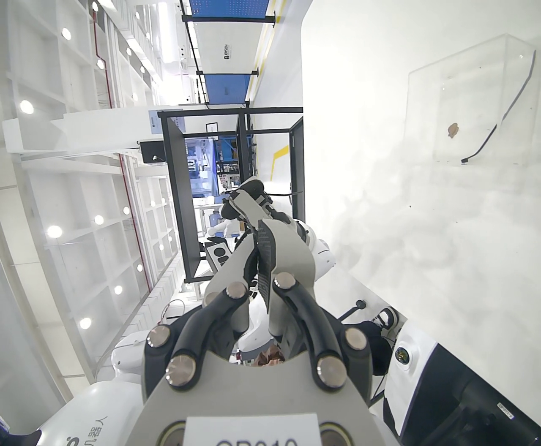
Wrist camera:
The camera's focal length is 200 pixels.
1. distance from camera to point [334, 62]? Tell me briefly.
It's roughly 39.1 centimeters from the lens.
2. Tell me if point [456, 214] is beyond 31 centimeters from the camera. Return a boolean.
False
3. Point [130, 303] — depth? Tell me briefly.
Depth: 418.1 centimeters.
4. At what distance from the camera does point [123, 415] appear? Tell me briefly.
26.1 centimeters from the camera.
